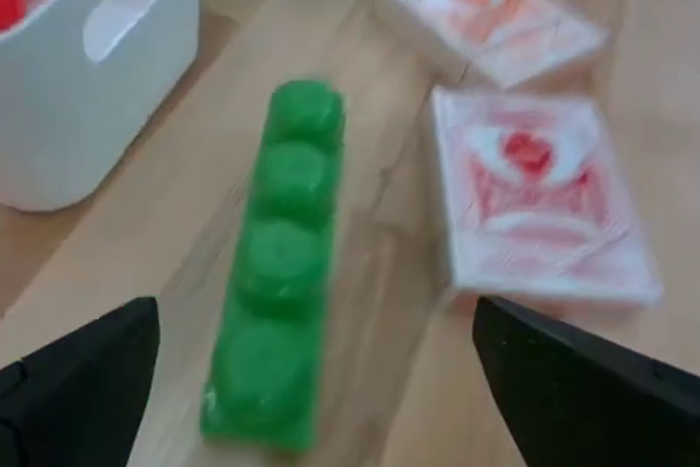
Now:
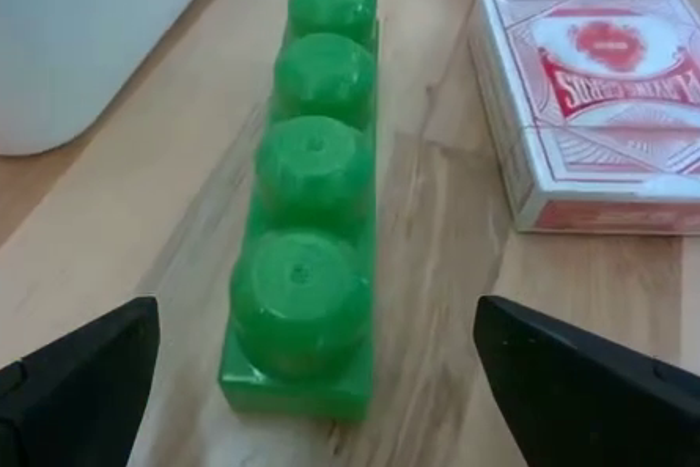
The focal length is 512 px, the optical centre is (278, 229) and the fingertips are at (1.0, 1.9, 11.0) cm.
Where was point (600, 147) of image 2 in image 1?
[506, 247]
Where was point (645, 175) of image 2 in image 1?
[536, 274]
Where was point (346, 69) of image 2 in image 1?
[312, 178]
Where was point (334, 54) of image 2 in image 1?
[303, 163]
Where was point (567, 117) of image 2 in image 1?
[485, 218]
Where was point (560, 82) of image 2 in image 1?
[484, 186]
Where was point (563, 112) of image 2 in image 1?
[483, 214]
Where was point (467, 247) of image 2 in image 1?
[399, 318]
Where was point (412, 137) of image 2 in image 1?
[365, 217]
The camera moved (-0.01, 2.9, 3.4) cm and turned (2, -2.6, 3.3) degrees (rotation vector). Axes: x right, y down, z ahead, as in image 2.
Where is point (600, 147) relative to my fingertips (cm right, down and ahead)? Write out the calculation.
Match in image 1: (506, 247)
Lens distortion: small
Corrected for the turn = (506, 247) rotated by (-2, 2.6, -3.3) degrees = (536, 251)
Parallax in y = 251 - 147 = 104 px
Pixels from centre = 251 - 229 = 22 px
Depth = (focal length * move down - pixels from centre * move ahead) / parallax = (512 * 2.9 - 22 * 3.4) / 104 = (1484.8 - 74.8) / 104 = 1410 / 104 = 13.6 cm
Right of the camera = (x - centre x) * depth / focal length = (600 - 278) * 13.6 / 512 = 8.6 cm
Down from the camera = (y - centre y) * depth / focal length = (147 - 229) * 13.6 / 512 = -2.2 cm
Offset = (right, down, depth) - fingertips = (8.6, -2.2, 13.6) - (1.0, 1.9, 11.0) = (7.6, -4.1, 2.6) cm
Is that point where the fingertips would close? no
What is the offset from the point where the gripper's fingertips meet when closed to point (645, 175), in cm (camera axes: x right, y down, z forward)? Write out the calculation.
Match in image 1: (536, 274)
Lens distortion: small
Corrected for the turn = (536, 274) rotated by (-2, 2.6, -3.3) degrees = (569, 277)
Parallax in y = 277 - 175 = 102 px
Pixels from centre = 277 - 229 = 48 px
Depth = (focal length * move down - pixels from centre * move ahead) / parallax = (512 * 2.9 - 48 * 3.4) / 102 = (1484.8 - 163.2) / 102 = 1321.6 / 102 = 13.0 cm
Right of the camera ~ 9.5 cm
Down from the camera ~ -1.4 cm
Offset = (right, down, depth) - fingertips = (9.5, -1.4, 13.0) - (1.0, 1.9, 11.0) = (8.5, -3.3, 2.0) cm
Is that point where the fingertips would close? no
